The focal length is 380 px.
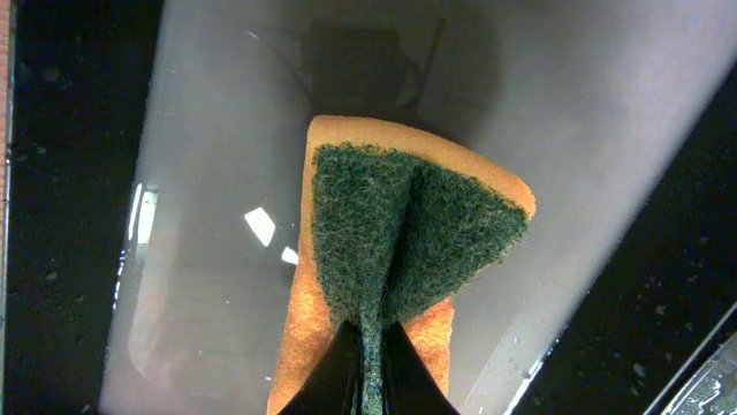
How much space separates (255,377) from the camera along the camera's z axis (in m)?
0.156

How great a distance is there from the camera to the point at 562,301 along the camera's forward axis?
14.7 cm

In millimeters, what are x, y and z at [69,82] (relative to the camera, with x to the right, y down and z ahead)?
(-75, -31, 92)

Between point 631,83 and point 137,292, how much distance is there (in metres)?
0.185

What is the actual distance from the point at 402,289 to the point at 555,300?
83 millimetres

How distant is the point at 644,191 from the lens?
13.0 centimetres

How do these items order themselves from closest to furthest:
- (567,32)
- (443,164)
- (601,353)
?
(443,164) → (567,32) → (601,353)

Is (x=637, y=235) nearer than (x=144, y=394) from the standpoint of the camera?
Yes

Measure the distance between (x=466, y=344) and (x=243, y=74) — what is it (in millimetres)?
131

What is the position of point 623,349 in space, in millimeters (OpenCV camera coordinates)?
(88, 50, 129)

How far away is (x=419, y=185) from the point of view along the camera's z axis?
91 millimetres

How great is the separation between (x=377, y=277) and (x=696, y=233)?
0.104 meters

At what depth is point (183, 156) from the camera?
0.396ft

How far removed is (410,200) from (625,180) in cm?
8.9

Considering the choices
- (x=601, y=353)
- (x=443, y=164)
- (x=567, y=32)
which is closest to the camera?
(x=443, y=164)

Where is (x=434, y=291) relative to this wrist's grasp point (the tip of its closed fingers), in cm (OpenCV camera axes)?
(1.7, -1.2, 0.2)

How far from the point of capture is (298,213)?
0.423 feet

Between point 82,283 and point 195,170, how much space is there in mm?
51

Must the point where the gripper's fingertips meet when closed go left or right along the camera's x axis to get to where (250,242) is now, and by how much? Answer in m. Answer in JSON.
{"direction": "left", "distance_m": 0.042}

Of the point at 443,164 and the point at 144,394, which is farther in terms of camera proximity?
the point at 144,394

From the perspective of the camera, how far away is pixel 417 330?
0.113 m

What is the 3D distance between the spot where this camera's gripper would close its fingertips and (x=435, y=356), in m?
0.033

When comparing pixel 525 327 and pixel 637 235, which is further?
pixel 525 327

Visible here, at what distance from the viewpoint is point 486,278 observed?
14.2cm

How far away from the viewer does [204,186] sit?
0.409ft

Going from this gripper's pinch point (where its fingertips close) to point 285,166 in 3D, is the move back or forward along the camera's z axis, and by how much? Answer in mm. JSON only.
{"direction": "forward", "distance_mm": 29}

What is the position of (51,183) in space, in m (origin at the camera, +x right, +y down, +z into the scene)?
(-0.084, -0.006, 0.097)
